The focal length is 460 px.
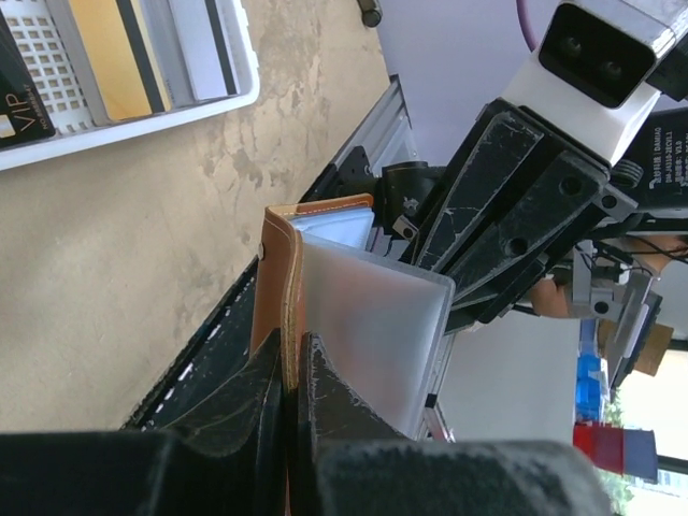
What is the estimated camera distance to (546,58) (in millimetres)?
203

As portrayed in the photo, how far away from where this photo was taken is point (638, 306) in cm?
69.1

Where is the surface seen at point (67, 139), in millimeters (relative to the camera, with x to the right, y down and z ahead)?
(-163, -70, 262)

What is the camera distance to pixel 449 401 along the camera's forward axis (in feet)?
9.33

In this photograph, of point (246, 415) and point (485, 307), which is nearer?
point (246, 415)

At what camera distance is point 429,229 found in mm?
226

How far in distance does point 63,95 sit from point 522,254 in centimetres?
29.9

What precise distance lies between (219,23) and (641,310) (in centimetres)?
65.7

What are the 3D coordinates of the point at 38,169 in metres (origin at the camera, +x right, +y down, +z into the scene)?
(-0.197, -0.057, 0.286)

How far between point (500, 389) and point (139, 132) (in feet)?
9.34

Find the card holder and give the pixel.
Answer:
(281, 269)

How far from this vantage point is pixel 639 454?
7.652 ft

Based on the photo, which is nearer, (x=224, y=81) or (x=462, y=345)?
(x=224, y=81)

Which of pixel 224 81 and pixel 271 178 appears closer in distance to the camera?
pixel 224 81

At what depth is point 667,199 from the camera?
0.25 meters

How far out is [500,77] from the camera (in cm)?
71.8

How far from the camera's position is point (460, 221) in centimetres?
21.0

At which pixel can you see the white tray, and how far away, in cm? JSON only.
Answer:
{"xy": [71, 141], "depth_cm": 26.4}

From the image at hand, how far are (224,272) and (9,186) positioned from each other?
196 millimetres
